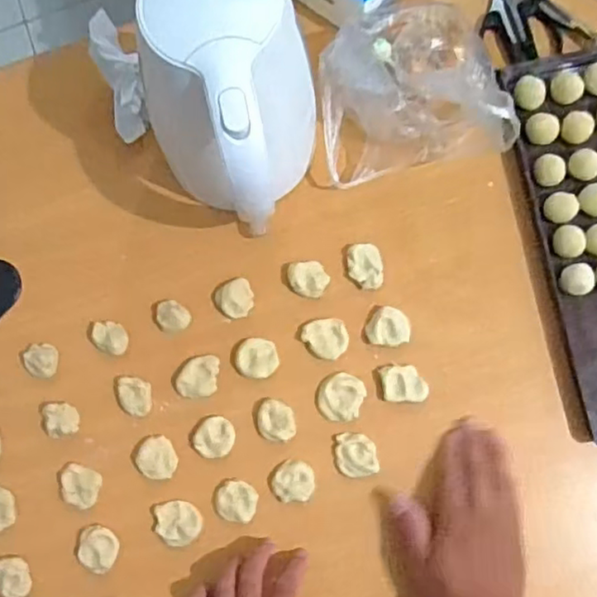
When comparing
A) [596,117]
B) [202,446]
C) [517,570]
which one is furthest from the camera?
[596,117]

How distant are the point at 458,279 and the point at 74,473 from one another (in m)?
0.420

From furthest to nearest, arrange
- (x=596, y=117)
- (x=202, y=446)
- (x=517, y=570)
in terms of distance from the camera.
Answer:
(x=596, y=117) → (x=202, y=446) → (x=517, y=570)

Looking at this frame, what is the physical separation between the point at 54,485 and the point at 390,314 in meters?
0.368

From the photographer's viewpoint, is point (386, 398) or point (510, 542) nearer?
point (510, 542)

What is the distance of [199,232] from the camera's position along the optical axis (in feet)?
2.093

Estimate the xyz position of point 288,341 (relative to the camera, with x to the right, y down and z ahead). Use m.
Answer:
(-0.010, 0.043, 0.613)

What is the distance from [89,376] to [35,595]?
0.715 feet

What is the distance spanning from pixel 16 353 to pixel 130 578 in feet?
0.824

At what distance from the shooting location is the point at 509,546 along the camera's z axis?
0.533m

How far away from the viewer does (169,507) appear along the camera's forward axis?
0.579 meters

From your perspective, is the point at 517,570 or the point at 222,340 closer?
the point at 517,570

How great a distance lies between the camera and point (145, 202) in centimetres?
64.8

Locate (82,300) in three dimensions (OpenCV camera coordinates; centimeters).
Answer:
(-22.2, 0.3, 62.4)

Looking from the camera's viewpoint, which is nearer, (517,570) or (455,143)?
(517,570)

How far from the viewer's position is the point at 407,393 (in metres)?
0.594

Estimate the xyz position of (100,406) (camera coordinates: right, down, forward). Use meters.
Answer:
(-0.197, 0.107, 0.599)

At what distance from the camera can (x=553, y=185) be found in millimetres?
630

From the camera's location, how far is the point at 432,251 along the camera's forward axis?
63.0 centimetres

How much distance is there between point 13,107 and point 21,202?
10.6cm

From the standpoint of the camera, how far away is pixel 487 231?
2.067 feet

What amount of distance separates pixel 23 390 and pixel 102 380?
0.267 feet

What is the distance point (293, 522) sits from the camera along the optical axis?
57.7 cm
